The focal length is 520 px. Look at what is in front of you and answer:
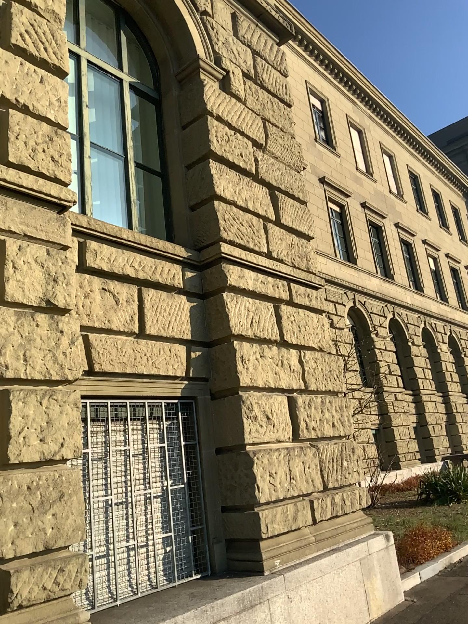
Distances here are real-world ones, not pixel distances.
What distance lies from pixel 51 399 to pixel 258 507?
2.26 m

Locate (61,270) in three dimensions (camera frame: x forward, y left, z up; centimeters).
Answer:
(369, 123, 25)

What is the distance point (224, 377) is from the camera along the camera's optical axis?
497 centimetres

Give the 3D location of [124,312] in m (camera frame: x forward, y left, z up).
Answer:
(4.50, 0.94, -0.06)

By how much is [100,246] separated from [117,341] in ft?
2.73

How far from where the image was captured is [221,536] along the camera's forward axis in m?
4.60

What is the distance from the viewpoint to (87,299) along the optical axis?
4.16 meters

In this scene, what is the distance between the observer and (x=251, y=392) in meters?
4.98

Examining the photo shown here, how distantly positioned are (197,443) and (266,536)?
1.03 metres

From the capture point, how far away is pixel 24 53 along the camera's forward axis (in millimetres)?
3988

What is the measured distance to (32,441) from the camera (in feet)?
10.3

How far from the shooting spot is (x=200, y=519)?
15.4 feet

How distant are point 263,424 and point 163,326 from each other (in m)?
1.33

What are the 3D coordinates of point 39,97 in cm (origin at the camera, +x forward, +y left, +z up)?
(395, 148, 159)

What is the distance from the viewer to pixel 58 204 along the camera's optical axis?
3.85 m

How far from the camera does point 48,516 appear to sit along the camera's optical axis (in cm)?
309
